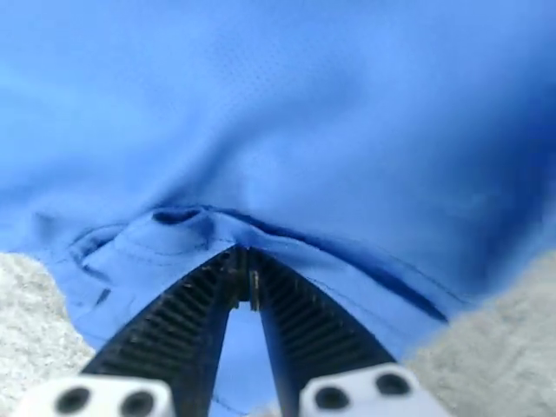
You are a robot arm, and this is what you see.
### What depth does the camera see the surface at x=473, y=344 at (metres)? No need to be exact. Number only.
0.16

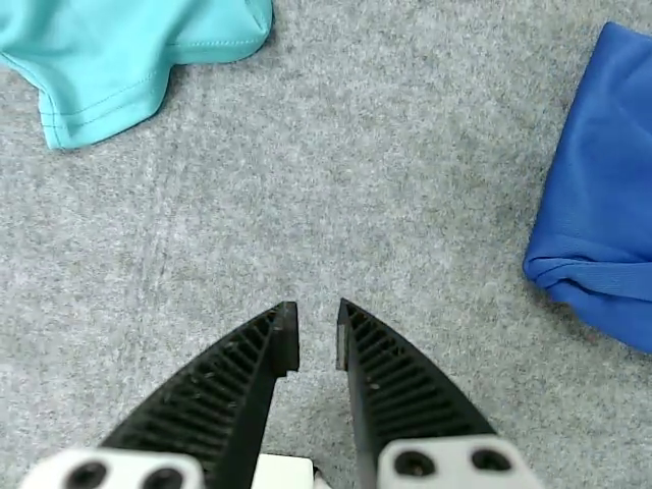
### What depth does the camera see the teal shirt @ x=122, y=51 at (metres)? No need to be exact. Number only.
0.24

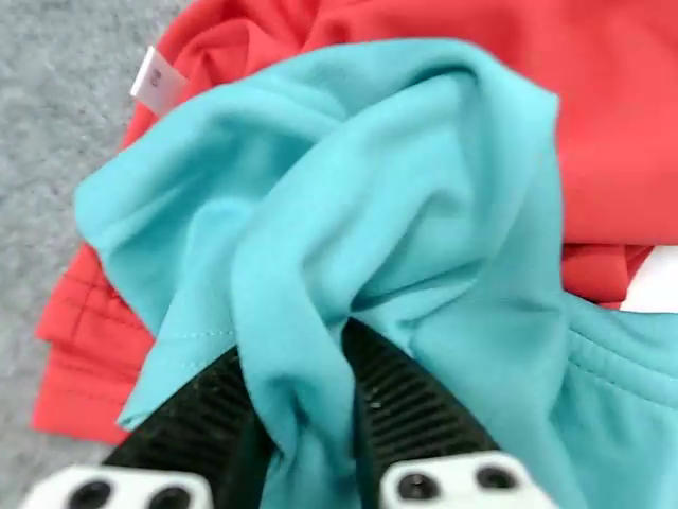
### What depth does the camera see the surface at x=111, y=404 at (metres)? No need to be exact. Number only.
0.12

